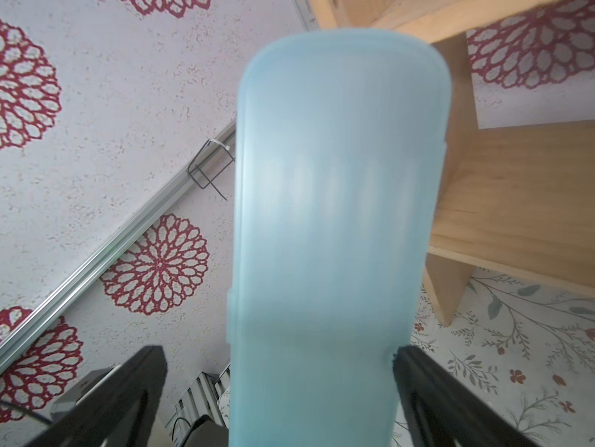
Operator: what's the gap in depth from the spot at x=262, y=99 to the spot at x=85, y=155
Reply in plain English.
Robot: Close to 31.1 cm.
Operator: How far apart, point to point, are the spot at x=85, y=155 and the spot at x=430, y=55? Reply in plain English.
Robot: My estimate is 51.4 cm.
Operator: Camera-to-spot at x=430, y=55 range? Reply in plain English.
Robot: It's roughly 8.2 cm from the lens.
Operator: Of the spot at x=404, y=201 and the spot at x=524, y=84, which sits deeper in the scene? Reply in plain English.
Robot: Farther: the spot at x=524, y=84
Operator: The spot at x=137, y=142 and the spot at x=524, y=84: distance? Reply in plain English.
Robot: That's roughly 68.2 cm.
